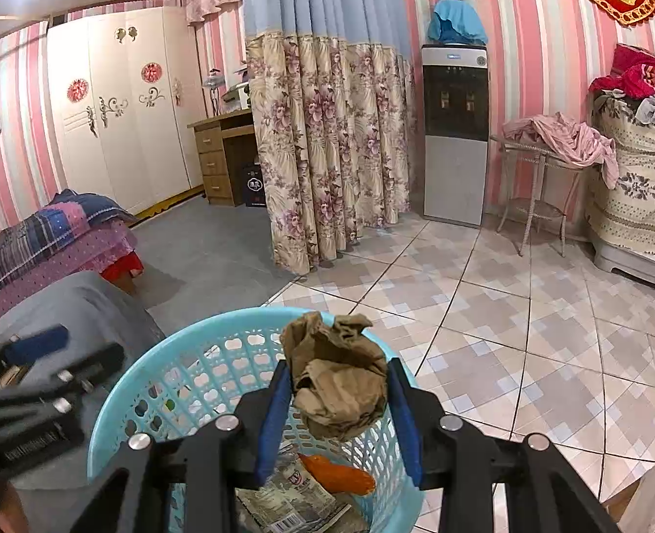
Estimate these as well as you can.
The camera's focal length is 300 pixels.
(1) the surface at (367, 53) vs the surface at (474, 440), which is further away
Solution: the surface at (367, 53)
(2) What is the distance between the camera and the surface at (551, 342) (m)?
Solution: approximately 0.775 metres
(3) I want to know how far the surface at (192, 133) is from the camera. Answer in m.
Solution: approximately 2.632 metres
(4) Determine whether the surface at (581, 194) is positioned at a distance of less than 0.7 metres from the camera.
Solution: no
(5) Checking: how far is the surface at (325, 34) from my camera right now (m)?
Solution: approximately 0.882 metres
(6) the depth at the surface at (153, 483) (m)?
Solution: approximately 0.049 metres
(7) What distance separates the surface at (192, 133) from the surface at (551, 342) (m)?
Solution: approximately 3.239 metres
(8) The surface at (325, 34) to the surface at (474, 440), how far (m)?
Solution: approximately 1.231 metres
